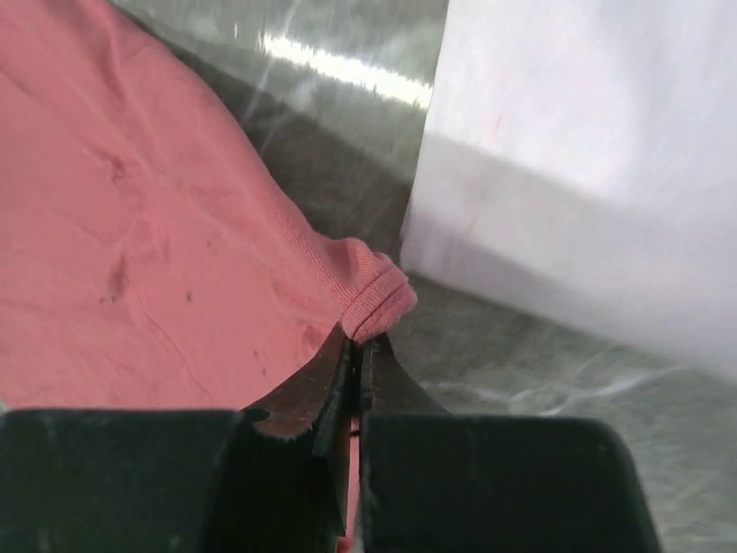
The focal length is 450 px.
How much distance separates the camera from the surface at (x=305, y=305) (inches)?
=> 9.3 in from the camera.
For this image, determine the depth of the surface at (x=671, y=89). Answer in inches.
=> Around 6.2 in.
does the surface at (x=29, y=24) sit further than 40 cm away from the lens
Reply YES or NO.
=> NO
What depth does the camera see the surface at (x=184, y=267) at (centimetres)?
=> It's about 27.9 cm away.
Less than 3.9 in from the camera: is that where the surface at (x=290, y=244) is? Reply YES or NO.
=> NO
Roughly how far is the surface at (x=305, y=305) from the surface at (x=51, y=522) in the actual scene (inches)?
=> ~8.1 in
